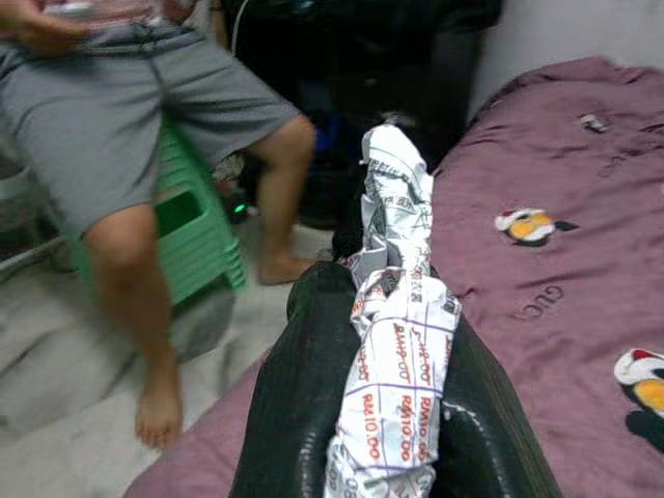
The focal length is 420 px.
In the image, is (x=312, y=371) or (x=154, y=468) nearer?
(x=312, y=371)

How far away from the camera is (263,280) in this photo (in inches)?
46.12

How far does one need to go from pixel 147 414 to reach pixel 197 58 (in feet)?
2.41

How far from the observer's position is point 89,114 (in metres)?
0.70

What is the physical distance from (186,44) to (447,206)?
61.4 centimetres

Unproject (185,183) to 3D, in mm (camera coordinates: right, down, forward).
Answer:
(-329, -139, 935)

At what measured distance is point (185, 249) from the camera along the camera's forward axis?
97.3cm

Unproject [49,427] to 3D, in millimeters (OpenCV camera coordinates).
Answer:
(-595, 382, 881)

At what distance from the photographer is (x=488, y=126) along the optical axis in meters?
0.95

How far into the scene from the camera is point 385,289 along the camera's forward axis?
67 millimetres

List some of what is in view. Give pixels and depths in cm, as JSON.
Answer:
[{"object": "crumpled white paper wrapper", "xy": [399, 363], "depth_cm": 5.9}]

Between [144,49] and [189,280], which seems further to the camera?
[189,280]

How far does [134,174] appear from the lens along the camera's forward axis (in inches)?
27.26

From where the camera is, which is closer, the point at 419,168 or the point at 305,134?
the point at 419,168

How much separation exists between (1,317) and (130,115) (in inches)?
30.77

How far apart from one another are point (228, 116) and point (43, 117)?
325 millimetres

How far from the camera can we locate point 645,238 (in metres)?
0.62

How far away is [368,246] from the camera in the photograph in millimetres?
79
